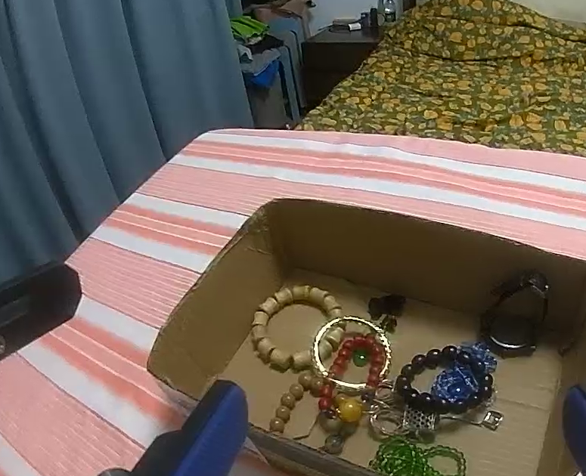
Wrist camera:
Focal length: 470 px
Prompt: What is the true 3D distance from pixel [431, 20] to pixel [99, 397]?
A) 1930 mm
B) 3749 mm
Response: A) 1930 mm

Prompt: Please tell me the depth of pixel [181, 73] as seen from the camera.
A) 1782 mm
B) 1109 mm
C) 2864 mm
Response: A) 1782 mm

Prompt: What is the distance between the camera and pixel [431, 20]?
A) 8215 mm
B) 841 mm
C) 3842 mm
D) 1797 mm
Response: D) 1797 mm

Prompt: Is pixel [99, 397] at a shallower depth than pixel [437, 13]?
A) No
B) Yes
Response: B) Yes

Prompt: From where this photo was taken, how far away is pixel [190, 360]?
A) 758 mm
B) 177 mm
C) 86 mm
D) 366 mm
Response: D) 366 mm

